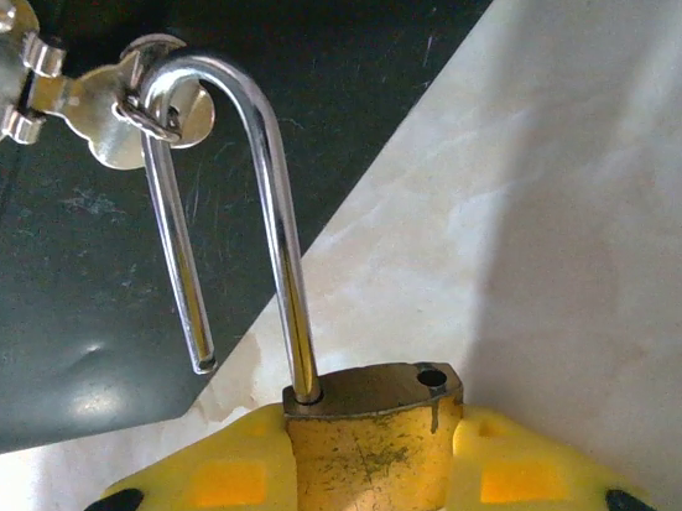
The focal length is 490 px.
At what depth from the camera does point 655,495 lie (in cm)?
7.3

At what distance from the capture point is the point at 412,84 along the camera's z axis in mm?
104

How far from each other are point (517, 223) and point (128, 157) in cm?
7.1

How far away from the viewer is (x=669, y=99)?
0.246 feet

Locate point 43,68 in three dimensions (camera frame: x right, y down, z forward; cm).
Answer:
(-4.1, -2.6, 6.7)

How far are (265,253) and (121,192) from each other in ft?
0.131

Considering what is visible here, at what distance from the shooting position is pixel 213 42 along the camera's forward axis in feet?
0.262

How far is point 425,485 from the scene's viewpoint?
7.3 centimetres

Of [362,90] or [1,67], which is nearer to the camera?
[1,67]

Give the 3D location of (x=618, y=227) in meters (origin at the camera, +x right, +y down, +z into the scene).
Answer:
(0.046, -0.005, 0.079)

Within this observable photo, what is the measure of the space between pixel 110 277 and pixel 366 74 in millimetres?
71

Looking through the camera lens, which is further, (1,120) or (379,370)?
(379,370)

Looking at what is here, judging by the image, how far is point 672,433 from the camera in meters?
0.072

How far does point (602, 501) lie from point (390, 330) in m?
0.055

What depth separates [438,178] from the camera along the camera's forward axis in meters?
0.103

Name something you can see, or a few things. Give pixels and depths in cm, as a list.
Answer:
- brass padlock (373, 457): 7.5 cm
- hasp (113, 118): 7.7 cm
- dark box wall (77, 272): 10.5 cm

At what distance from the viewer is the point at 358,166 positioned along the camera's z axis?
4.53 inches

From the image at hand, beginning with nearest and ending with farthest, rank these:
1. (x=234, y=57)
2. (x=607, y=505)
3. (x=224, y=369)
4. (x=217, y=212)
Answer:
1. (x=607, y=505)
2. (x=234, y=57)
3. (x=217, y=212)
4. (x=224, y=369)
